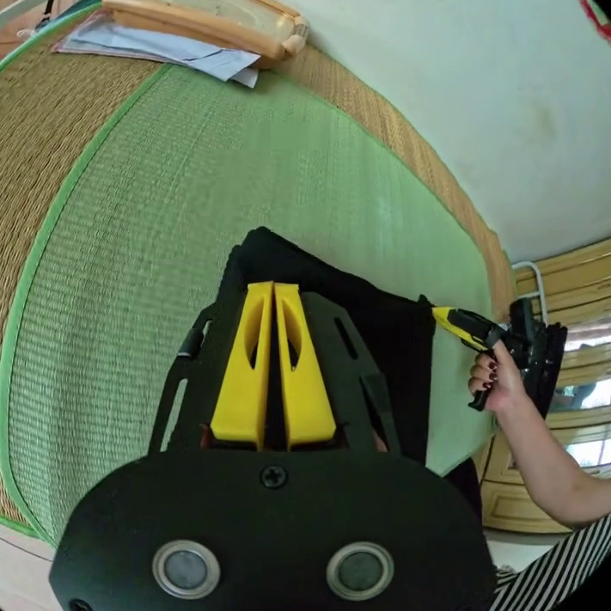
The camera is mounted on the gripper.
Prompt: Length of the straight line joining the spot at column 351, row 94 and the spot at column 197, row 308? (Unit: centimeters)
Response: They're about 71.7 cm apart.

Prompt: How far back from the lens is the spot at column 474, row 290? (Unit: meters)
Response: Maybe 0.771 m.

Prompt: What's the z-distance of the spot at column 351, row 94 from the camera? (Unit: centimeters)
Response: That's 52.9 cm.

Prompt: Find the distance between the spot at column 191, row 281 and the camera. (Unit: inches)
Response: Approximately 9.3 in.

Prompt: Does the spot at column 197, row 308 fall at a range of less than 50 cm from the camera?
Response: Yes.

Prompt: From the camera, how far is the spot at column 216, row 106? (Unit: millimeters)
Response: Estimated at 280 mm.

